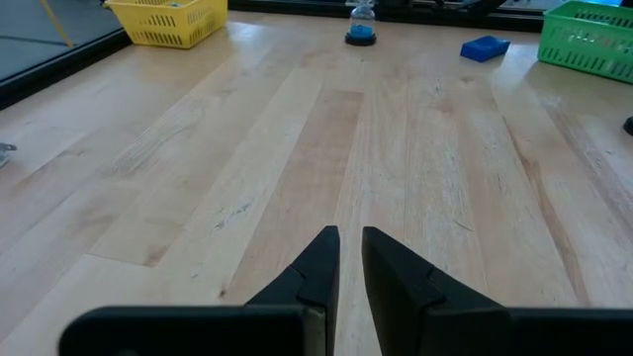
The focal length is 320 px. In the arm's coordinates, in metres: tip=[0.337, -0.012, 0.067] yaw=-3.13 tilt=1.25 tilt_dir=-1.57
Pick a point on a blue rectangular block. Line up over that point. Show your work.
Blue rectangular block: pixel (489, 45)
Spot straight below the gripper: (334, 340)
Offset right in the picture ≈ 0.216 m
Offset up in the picture ≈ 0.374 m
Picture right, in the arm's axes = (cos(yaw), sin(yaw)) = (cos(-3.13), sin(-3.13)) = (-1.000, -0.012)
Picture up, in the arm's axes = (-sin(yaw), cos(yaw)) = (0.012, -1.000)
Move = offset right × picture right + offset up × picture up = 0.216 × (-1.000, -0.012) + 0.374 × (0.012, -1.000) = (-0.212, -0.377) m
Target = tip + move = (0.337, -0.012) + (-0.212, -0.377) = (0.125, -0.389) m
Distance to move = √((-0.212)² + (-0.377)²) = 0.433 m
Lined up before the move (within 0.02 m)? 0.433 ≥ 0.02, so no
